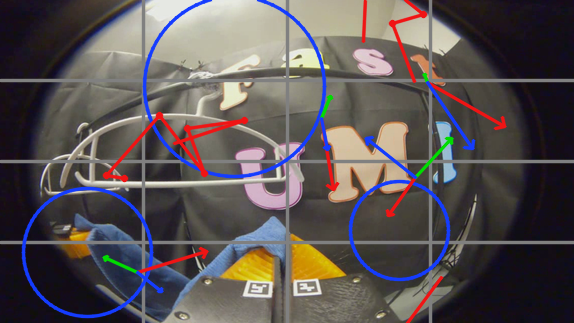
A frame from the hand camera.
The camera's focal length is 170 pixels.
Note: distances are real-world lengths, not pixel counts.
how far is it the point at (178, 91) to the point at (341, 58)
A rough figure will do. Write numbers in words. thirty inches
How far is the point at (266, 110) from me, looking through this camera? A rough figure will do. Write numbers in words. twenty-six inches
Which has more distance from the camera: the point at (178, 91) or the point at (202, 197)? the point at (202, 197)
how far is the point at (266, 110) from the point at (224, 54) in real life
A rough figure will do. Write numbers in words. twenty-six inches
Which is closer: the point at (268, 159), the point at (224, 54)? the point at (268, 159)
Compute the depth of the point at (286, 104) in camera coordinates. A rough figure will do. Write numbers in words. twenty-five inches
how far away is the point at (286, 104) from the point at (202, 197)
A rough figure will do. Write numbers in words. twenty-four inches
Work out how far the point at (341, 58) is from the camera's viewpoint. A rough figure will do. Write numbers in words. twenty-four inches
